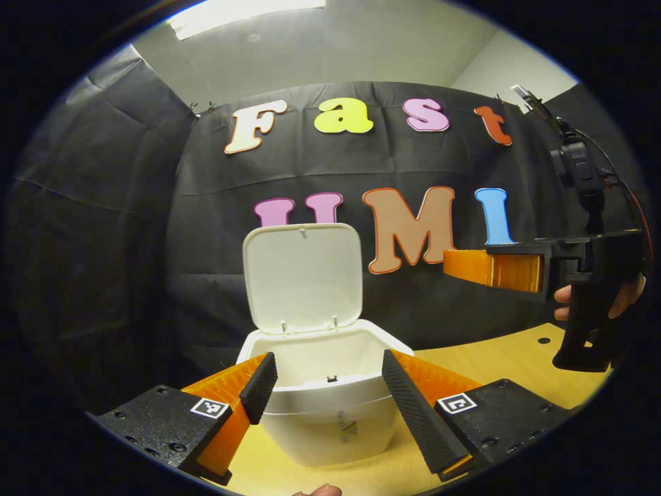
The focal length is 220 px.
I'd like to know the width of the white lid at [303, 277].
18.8 cm, roughly.
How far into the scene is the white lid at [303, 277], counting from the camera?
I'd estimate 33.7 cm.
